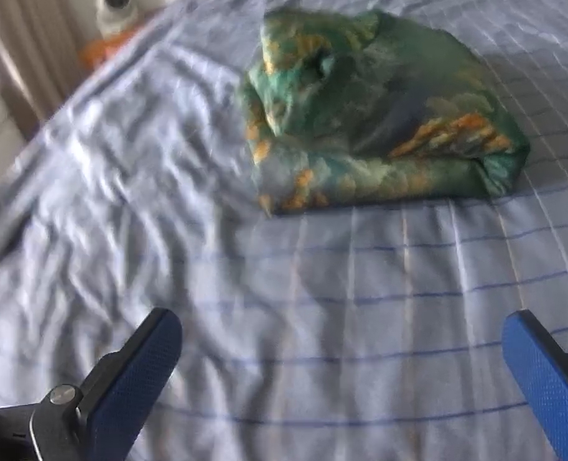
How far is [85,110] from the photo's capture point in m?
0.759

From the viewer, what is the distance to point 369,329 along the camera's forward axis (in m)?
0.274

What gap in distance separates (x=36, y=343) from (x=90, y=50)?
1.848 metres

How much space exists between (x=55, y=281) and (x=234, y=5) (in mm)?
1033

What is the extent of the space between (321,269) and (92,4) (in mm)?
2330

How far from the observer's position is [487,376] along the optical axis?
0.228m

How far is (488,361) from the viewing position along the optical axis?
232 millimetres

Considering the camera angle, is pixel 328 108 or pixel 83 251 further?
pixel 83 251

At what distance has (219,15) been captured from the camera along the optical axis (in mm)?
1018

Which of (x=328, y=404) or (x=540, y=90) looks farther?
(x=540, y=90)

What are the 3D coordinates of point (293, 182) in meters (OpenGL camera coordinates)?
(0.008, 0.045, -0.358)

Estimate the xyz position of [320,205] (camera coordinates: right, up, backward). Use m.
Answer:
(0.035, 0.023, -0.363)

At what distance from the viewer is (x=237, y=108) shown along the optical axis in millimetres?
571

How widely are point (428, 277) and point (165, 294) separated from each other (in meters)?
0.244

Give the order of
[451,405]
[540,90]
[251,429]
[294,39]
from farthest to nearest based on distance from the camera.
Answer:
1. [540,90]
2. [294,39]
3. [251,429]
4. [451,405]

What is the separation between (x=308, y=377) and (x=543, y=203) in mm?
259

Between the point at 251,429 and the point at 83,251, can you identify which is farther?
the point at 83,251

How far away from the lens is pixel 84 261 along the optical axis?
42.9 centimetres

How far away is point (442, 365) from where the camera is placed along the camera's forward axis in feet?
0.781

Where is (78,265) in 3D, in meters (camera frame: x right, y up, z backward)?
(-0.256, -0.046, -0.427)

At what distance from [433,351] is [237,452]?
0.536 ft

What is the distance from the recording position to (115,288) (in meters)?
0.393

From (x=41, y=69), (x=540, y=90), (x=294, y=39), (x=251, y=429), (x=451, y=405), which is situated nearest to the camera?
(x=451, y=405)
